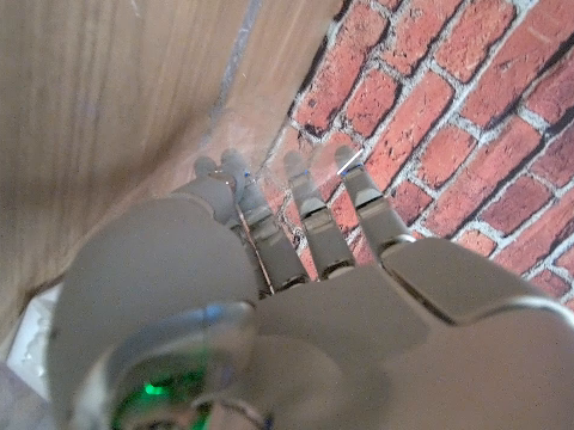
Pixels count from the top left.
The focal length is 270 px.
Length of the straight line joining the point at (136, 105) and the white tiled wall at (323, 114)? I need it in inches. No white tiled wall visible.
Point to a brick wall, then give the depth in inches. (513, 133), 16.3 inches
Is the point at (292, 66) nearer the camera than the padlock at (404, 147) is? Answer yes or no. Padlock not visible.
